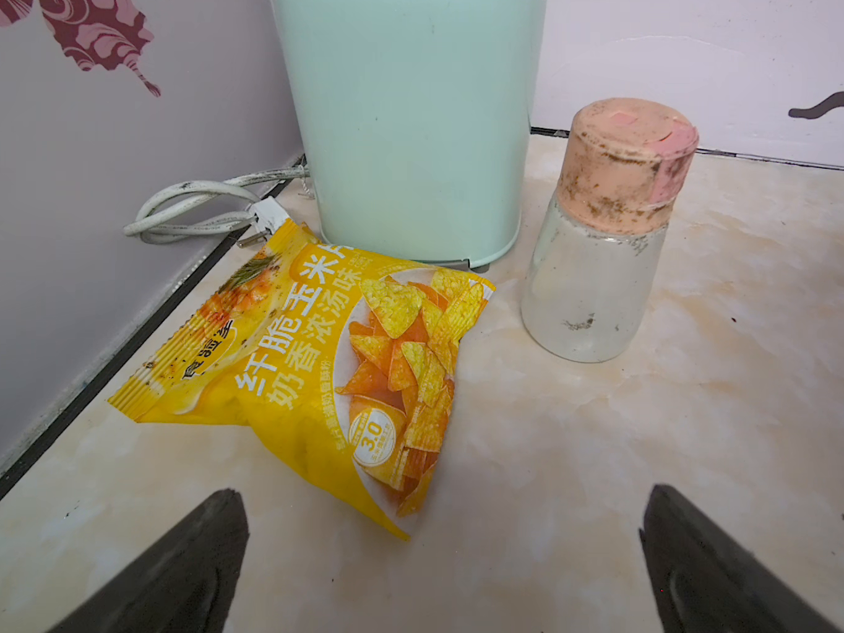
> Say someone nudges the pink-lidded jar straight toward the middle of the picture. Would it slide right or left?
Left
> Scanning this image right to left, as in Arabic, would you reach the pink-lidded jar before or after the centre?
Before
